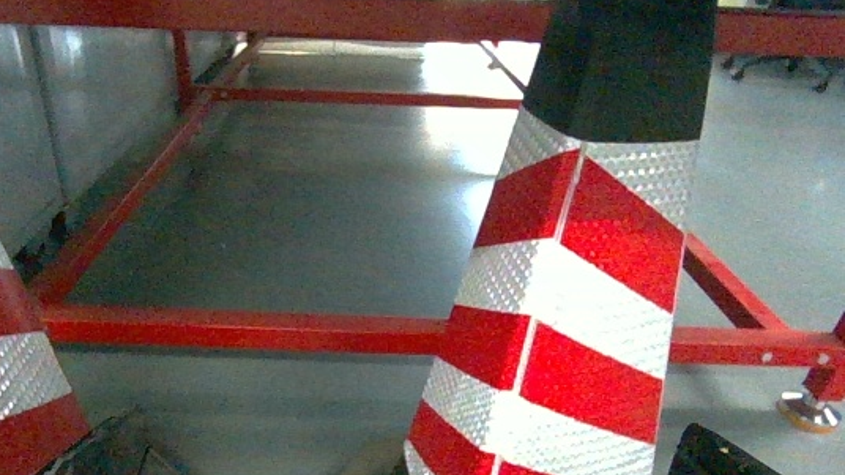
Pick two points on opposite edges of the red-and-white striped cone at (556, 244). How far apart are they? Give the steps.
Real size ~ 16.0 cm
Edge pixels: (480, 233), (680, 262)
Size in pixels = sqrt((680 - 480)**2 + (262 - 233)**2) = 202 px
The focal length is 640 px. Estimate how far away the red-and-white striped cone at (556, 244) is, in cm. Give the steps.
Depth = focal length * real size / size in pixels = 640 * 16.0 / 202 = 50.7 cm
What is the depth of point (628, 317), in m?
0.499
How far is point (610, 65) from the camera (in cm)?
42.0
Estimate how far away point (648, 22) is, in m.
0.413
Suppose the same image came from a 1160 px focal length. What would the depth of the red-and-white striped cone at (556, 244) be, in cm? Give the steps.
Depth = focal length * real size / size in pixels = 1160 * 16.0 / 202 = 91.9 cm
